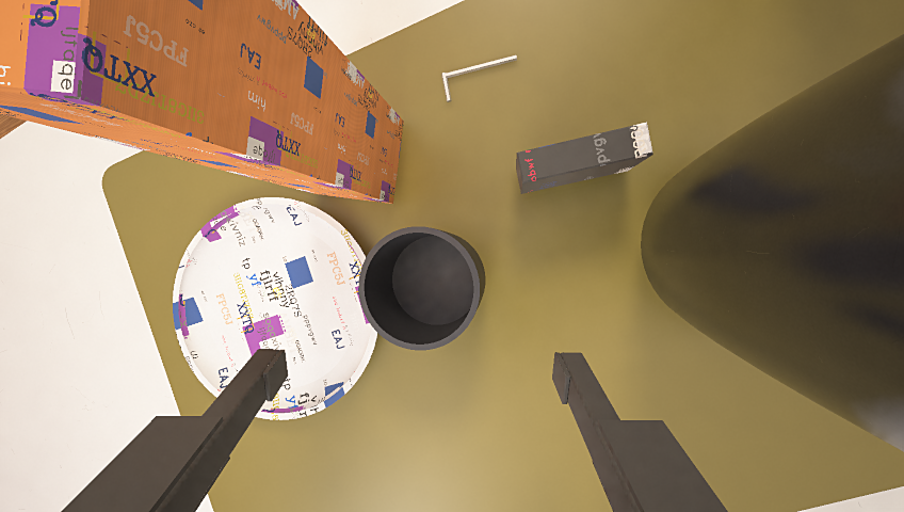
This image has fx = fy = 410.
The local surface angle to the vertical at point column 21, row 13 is 90°.
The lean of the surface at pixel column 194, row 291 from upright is 67°.
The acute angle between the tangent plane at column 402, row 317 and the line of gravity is 2°.
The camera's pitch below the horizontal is 81°.
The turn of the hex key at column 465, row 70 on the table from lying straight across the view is 11°.
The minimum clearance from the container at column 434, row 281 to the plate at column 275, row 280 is 0.6 centimetres.
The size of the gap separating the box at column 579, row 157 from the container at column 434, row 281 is 4.2 centimetres.
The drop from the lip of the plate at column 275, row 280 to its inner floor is 0.8 centimetres.
